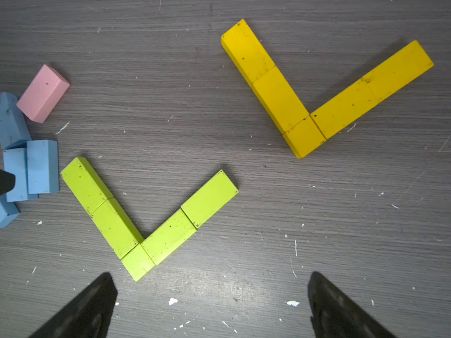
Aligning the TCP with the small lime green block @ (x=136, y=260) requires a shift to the left.
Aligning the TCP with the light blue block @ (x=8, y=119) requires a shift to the left.
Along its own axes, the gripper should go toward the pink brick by 212 mm to the left and 54 mm up.
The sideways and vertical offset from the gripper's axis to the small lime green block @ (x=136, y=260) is 90 mm to the left and 99 mm down.
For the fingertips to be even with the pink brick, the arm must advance 187 mm.
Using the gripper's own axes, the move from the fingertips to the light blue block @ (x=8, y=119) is 257 mm to the left, 29 mm up and 179 mm forward.
